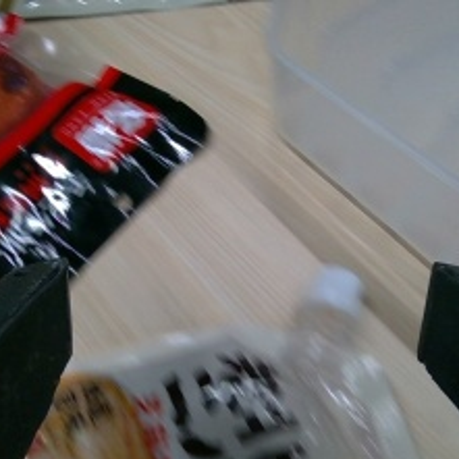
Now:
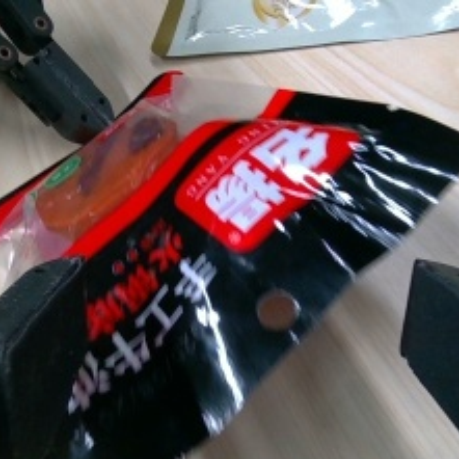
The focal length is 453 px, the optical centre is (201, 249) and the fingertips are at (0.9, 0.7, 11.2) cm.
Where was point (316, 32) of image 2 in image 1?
[122, 4]
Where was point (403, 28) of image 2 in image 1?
[178, 2]
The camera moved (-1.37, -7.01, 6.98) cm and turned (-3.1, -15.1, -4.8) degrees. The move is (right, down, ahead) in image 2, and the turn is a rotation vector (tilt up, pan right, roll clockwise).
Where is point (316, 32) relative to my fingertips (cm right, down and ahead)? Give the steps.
Match in image 1: (122, 4)
Lens distortion: small
Without the rotation = (122, 4) rotated by (3.1, 15.1, 4.8) degrees = (264, -28)
Disparity in y = -28 − 32 = -60 px
Pixels from centre = -28 − 249 = -277 px
Depth = (focal length × move down − pixels from centre × move ahead) ÷ disparity = (453 × (-7.01) − (-277) × 6.98) ÷ (-60) = (-3175.53 − (-1933.46)) ÷ (-60) = -1242.07 ÷ (-60) = 20.7 cm
Right of the camera = (x − centre x) × depth ÷ focal length = (316 − 201) × 20.7 ÷ 453 = 5.3 cm
Down from the camera = (y − centre y) × depth ÷ focal length = (32 − 249) × 20.7 ÷ 453 = -9.9 cm
Offset = (right, down, depth) − fingertips = (5.3, -9.9, 20.7) − (0.9, 0.7, 11.2) = (4.4, -10.6, 9.5) cm
Would closing now pinch that exact spot? no
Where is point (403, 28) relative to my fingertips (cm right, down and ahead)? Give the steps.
Match in image 1: (178, 2)
Lens distortion: small
Without the rotation = (178, 2) rotated by (3.1, 15.1, 4.8) degrees = (323, -34)
Disparity in x = 323 − 403 = -80 px
Pixels from centre = 323 − 201 = 122 px
Depth = (focal length × move right − pixels from centre × move ahead) ÷ disparity = (453 × (-1.37) − 122 × 6.98) ÷ (-80) = (-620.61 − 851.56) ÷ (-80) = -1472.17 ÷ (-80) = 18.4 cm
Right of the camera ≈ 8.3 cm
Down from the camera ≈ -9.1 cm
Offset = (right, down, depth) − fingertips = (8.3, -9.1, 18.4) − (0.9, 0.7, 11.2) = (7.4, -9.8, 7.2) cm
Would closing now pinch that exact spot? no
